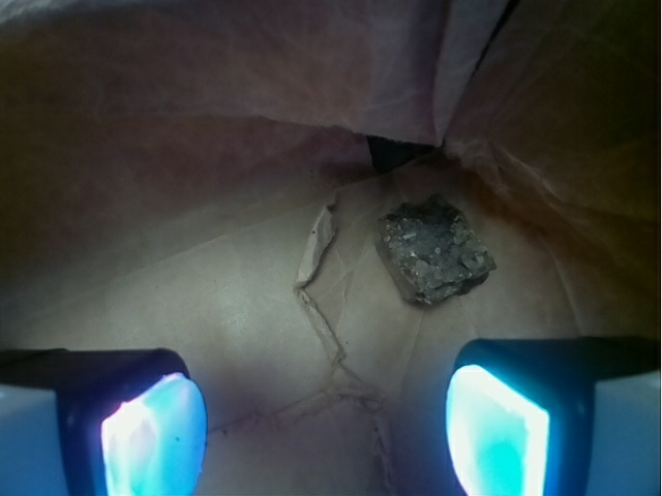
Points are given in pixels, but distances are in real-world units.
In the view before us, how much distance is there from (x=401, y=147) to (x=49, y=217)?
12.3 cm

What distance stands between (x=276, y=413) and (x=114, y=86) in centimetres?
10.3

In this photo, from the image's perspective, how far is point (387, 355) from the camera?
0.115 m

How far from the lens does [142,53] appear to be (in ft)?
0.218

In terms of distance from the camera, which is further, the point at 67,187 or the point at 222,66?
the point at 67,187

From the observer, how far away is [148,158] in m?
0.109

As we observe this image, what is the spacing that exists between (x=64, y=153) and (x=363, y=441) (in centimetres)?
12.7

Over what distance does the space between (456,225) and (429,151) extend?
34mm

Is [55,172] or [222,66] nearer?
[222,66]

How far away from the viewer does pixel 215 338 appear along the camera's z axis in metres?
0.113

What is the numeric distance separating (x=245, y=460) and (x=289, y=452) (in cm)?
1.4

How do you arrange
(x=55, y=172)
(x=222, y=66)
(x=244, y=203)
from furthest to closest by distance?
(x=244, y=203) → (x=55, y=172) → (x=222, y=66)

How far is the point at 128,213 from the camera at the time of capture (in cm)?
11.7

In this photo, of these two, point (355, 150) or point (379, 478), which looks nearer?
point (379, 478)

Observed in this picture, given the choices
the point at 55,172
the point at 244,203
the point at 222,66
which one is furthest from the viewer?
the point at 244,203

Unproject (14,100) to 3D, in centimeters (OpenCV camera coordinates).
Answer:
(-7.1, -3.6, 7.3)

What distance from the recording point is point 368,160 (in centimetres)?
13.0

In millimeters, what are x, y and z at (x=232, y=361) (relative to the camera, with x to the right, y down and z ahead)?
(-27, 36, 112)

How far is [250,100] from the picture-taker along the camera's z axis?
0.263 feet

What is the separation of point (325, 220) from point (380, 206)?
1.11 inches

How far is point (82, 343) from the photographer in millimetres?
110

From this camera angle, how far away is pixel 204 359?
0.366 ft

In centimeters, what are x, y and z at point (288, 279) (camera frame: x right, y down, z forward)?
(-0.9, 0.9, 12.0)
